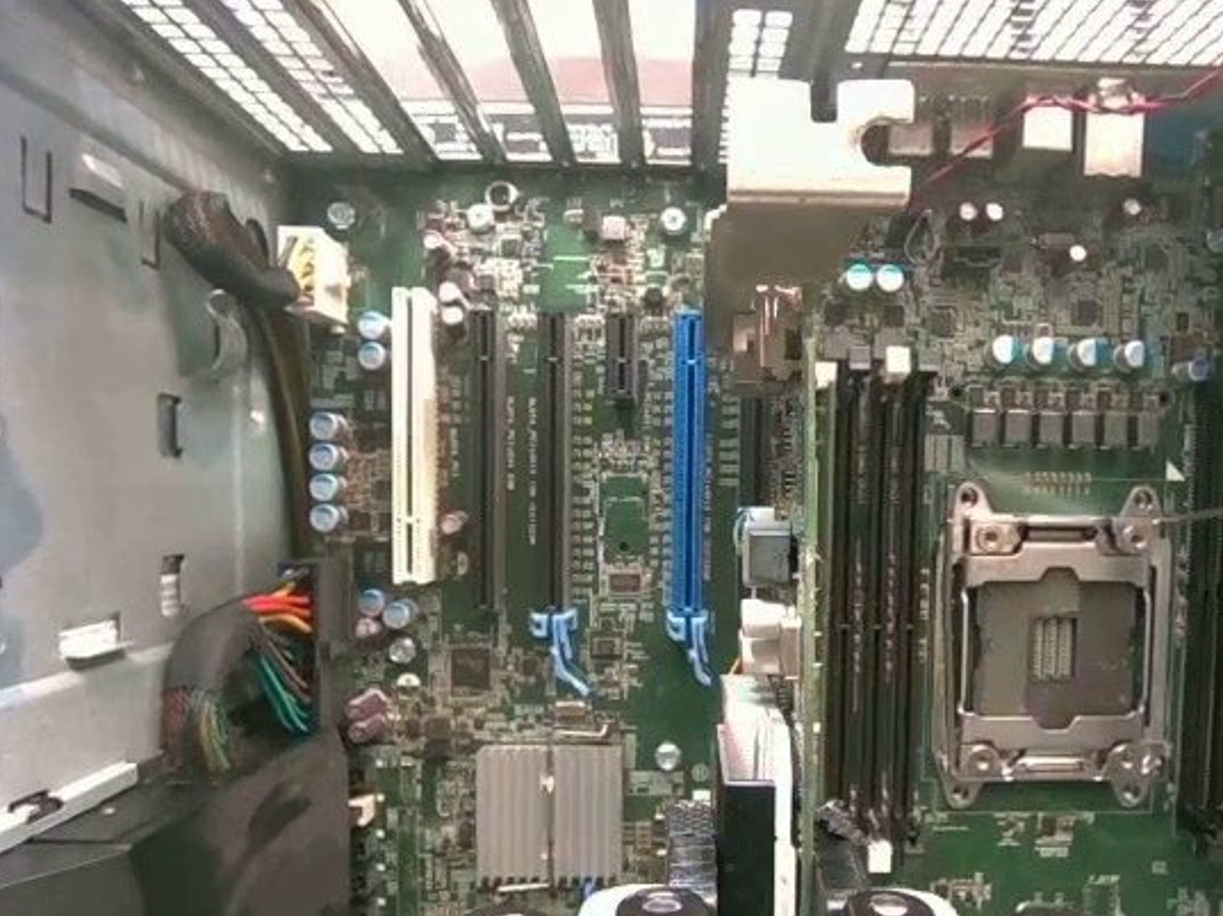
Would a hand coming straight in from the right edge of the frame pass the processor socket's horizontal position before reaching the finned heatsink's?

Yes

Which side of the finned heatsink would I tap, left or right as seen in the image, to move it farther from the processor socket?

Right

Were the photo printed and hung upside down on a wall, which of the finned heatsink or the processor socket would be seen nearer the floor?

The processor socket

